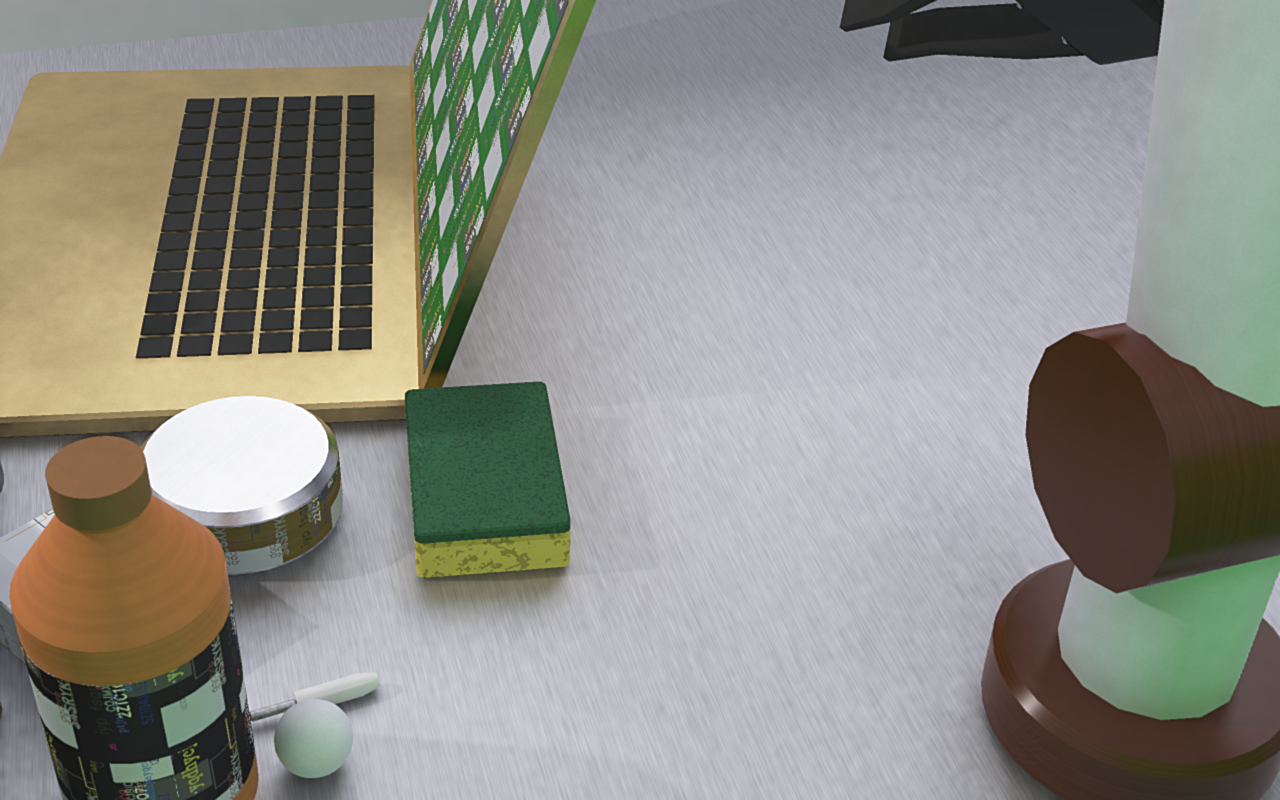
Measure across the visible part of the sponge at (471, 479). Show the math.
Actual size: about 6.4 cm
Edges: (410, 484), (561, 473)
Size in pixels = sqrt((561 - 410)^2 + (484 - 473)^2) = 151 px
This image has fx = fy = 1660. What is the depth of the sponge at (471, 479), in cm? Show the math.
Distance from the camera = focal length * actual size / size in pixels = 1660 * 6.4 / 151 = 70.4 cm
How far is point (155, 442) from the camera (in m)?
0.706
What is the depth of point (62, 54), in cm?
106.4
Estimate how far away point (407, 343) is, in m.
0.808
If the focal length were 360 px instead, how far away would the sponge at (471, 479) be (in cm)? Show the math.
Distance from the camera = focal length * actual size / size in pixels = 360 * 6.4 / 151 = 15.3 cm
